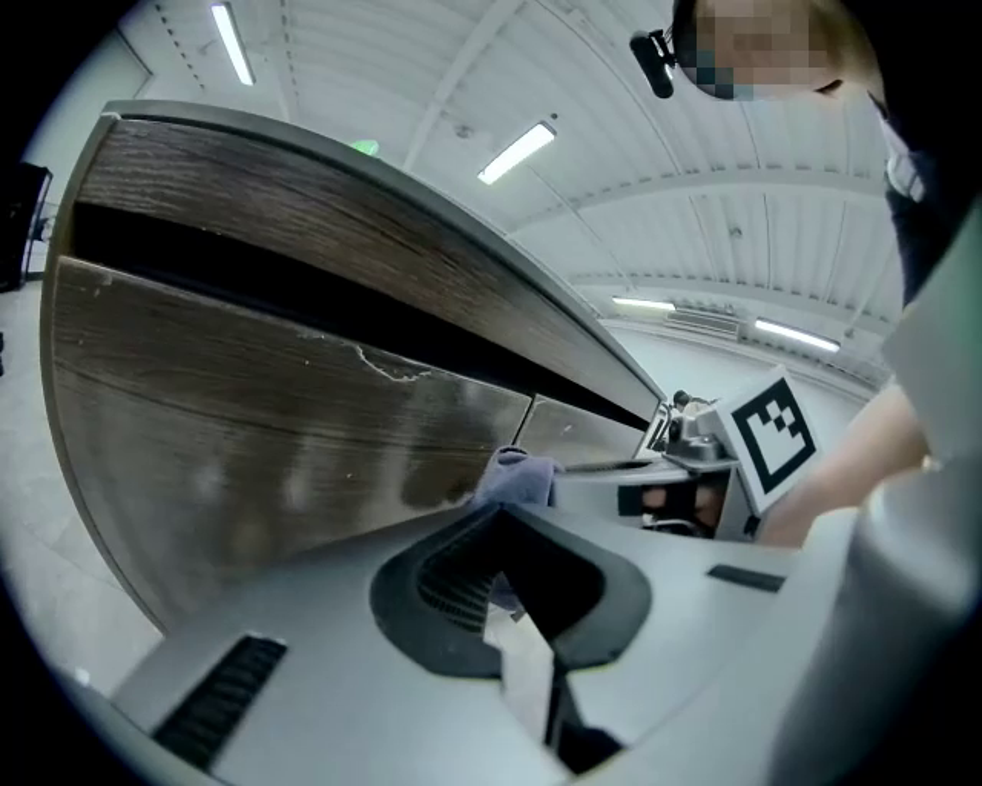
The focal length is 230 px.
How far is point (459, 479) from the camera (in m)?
0.19
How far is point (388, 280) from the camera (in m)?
0.11
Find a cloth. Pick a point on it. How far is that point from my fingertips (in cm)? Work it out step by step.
Where the fingertips would meet: pixel (510, 497), depth ≈ 11.0 cm
Cloth: pixel (516, 476), depth ≈ 15.3 cm
Forward = object depth - fingertip depth = 15.3 - 11.0 = 4.3 cm
Right of the fingertips ≈ 0.7 cm
Down from the fingertips ≈ 0.5 cm
Total distance = √(forward² + right² + down²) = √(4.3² + 0.7² + 0.5²) = 4.4 cm
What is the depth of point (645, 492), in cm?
12.1
